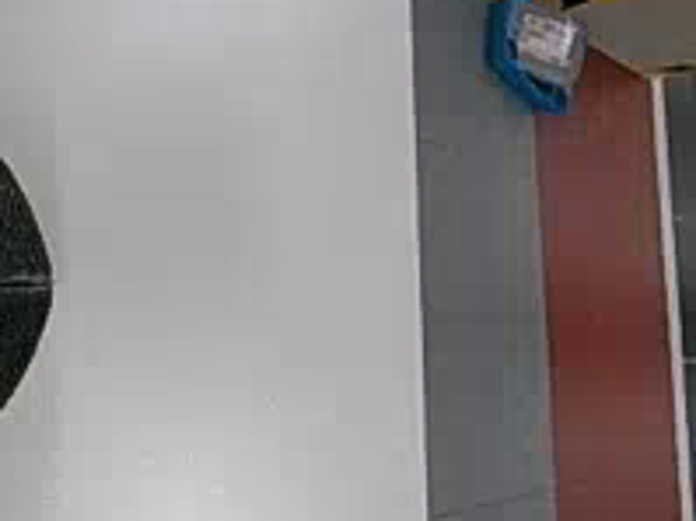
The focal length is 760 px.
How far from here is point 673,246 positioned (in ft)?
9.08

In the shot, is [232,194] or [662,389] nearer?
[232,194]

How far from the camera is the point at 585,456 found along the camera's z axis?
2125mm

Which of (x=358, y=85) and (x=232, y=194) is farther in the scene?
(x=358, y=85)

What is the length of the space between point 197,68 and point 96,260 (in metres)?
0.09

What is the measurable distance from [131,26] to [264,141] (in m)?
0.07

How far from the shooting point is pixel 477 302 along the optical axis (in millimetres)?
1808

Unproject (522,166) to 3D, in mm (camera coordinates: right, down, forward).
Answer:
(456, -248, 2039)

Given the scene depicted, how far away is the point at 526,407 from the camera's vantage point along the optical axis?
191.4 centimetres

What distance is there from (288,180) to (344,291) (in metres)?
0.05

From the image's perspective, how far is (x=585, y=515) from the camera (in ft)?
6.85

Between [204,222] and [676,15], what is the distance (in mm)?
2329

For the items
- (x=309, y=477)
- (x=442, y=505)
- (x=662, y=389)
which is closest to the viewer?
(x=309, y=477)

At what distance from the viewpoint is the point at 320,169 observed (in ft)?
1.06

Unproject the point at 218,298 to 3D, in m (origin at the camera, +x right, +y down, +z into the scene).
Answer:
(-0.048, 0.014, 0.276)

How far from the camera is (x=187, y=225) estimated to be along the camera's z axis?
0.27m

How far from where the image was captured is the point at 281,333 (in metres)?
0.30

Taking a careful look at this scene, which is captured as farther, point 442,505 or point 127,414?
point 442,505

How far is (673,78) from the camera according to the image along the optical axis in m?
2.97

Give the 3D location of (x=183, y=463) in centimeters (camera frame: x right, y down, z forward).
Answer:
(-5.7, 7.0, 25.9)

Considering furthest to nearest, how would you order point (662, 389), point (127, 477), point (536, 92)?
point (662, 389) → point (536, 92) → point (127, 477)

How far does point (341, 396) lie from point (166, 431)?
0.09 m

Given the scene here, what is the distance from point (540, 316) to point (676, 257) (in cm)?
103.4
